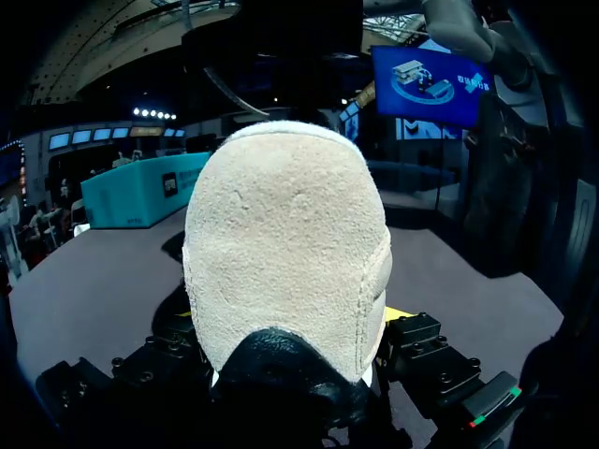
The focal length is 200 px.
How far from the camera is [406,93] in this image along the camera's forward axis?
1.05 meters

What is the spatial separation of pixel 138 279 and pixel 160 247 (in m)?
0.09

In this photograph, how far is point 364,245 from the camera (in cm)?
5.5

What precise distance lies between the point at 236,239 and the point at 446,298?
0.19 m

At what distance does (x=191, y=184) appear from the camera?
1.614 feet

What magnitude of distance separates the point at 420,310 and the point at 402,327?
98 mm

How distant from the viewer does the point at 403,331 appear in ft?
0.20

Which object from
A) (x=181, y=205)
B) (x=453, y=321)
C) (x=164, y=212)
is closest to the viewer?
(x=453, y=321)

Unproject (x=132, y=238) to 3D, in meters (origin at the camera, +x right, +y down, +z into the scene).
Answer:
(-0.311, 0.019, 0.276)

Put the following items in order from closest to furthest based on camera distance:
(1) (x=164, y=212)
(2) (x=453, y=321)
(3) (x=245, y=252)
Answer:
(3) (x=245, y=252)
(2) (x=453, y=321)
(1) (x=164, y=212)

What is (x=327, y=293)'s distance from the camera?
0.05 meters

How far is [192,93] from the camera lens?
146.54 inches

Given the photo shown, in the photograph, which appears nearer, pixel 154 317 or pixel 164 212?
pixel 154 317

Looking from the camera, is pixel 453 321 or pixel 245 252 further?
pixel 453 321

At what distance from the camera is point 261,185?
5.2 cm

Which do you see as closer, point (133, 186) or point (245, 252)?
point (245, 252)

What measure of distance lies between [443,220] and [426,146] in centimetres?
345.9

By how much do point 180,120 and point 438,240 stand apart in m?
5.87

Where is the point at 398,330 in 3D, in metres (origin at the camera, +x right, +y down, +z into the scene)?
(0.040, 0.040, 0.064)

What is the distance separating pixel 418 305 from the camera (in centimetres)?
14.0

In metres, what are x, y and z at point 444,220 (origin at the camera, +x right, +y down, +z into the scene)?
(0.305, -0.018, 0.331)

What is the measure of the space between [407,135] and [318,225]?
4.53 metres

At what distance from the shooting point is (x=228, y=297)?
0.05 metres
